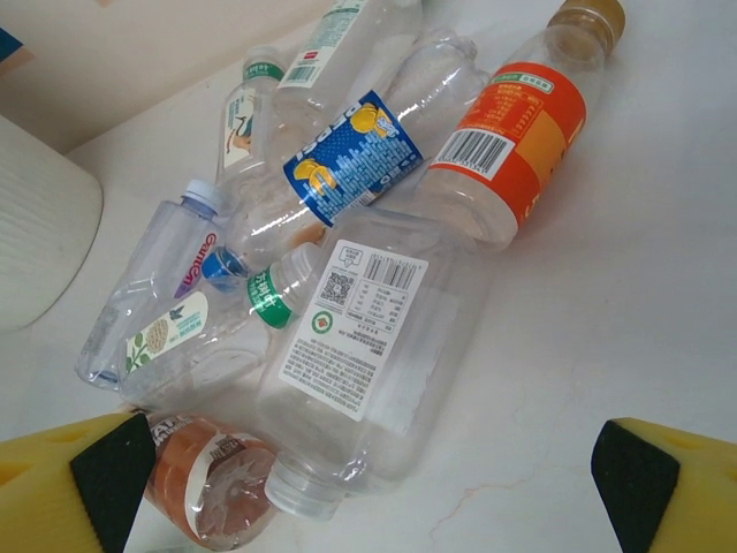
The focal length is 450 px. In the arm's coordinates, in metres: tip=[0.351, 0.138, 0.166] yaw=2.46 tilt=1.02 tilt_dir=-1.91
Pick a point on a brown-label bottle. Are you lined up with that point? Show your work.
Brown-label bottle: pixel (213, 478)
Spot straight below the gripper: (527, 476)
Offset right in the picture ≈ -0.143 m
Offset up in the picture ≈ -0.001 m
Picture right, in the arm's axes = (cos(yaw), sin(yaw)) = (cos(2.46), sin(2.46)) = (-0.777, 0.630)
Picture up, in the arm's axes = (-sin(yaw), cos(yaw)) = (-0.630, -0.777)
Move = offset right × picture right + offset up × picture up = -0.143 × (-0.777, 0.630) + (-0.001) × (-0.630, -0.777) = (0.112, -0.089) m
New position = tip + move = (0.351, 0.138) + (0.112, -0.089) = (0.463, 0.049) m
Length of the move = √(0.112² + (-0.089)²) = 0.143 m
Lined up (within 0.02 m)? 0.143 ≥ 0.02, so no
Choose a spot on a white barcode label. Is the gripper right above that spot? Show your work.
White barcode label: pixel (357, 357)
Spot straight below the gripper: (527, 476)
Offset right in the picture ≈ -0.064 m
Offset up in the picture ≈ 0.054 m
Picture right, in the arm's axes = (cos(yaw), sin(yaw)) = (cos(2.46), sin(2.46)) = (-0.777, 0.630)
Picture up, in the arm's axes = (-sin(yaw), cos(yaw)) = (-0.630, -0.777)
Move = offset right × picture right + offset up × picture up = -0.064 × (-0.777, 0.630) + 0.054 × (-0.630, -0.777) = (0.016, -0.082) m
New position = tip + move = (0.351, 0.138) + (0.016, -0.082) = (0.367, 0.056) m
Length of the move = √(0.016² + (-0.082)²) = 0.084 m
Lined up (within 0.02 m)? 0.084 ≥ 0.02, so no
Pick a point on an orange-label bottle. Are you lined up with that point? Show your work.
Orange-label bottle: pixel (507, 144)
Spot straight below the gripper: (527, 476)
Offset right in the picture ≈ 0.024 m, after correcting for the viewing angle (in raw pixels, the point is left of the landing spot)
Offset up in the picture ≈ 0.143 m
Picture right, in the arm's axes = (cos(yaw), sin(yaw)) = (cos(2.46), sin(2.46)) = (-0.777, 0.630)
Picture up, in the arm's axes = (-sin(yaw), cos(yaw)) = (-0.630, -0.777)
Move = offset right × picture right + offset up × picture up = 0.024 × (-0.777, 0.630) + 0.143 × (-0.630, -0.777) = (-0.109, -0.096) m
New position = tip + move = (0.351, 0.138) + (-0.109, -0.096) = (0.242, 0.042) m
Length of the move = √((-0.109)² + (-0.096)²) = 0.145 m
Lined up (within 0.02 m)? 0.145 ≥ 0.02, so no
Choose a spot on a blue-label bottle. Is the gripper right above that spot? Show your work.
Blue-label bottle: pixel (350, 156)
Spot straight below the gripper: (527, 476)
Offset right in the picture ≈ -0.068 m
Offset up in the picture ≈ 0.181 m
Picture right, in the arm's axes = (cos(yaw), sin(yaw)) = (cos(2.46), sin(2.46)) = (-0.777, 0.630)
Picture up, in the arm's axes = (-sin(yaw), cos(yaw)) = (-0.630, -0.777)
Move = offset right × picture right + offset up × picture up = -0.068 × (-0.777, 0.630) + 0.181 × (-0.630, -0.777) = (-0.061, -0.183) m
New position = tip + move = (0.351, 0.138) + (-0.061, -0.183) = (0.290, -0.045) m
Length of the move = √((-0.061)² + (-0.183)²) = 0.193 m
Lined up (within 0.02 m)? 0.193 ≥ 0.02, so no
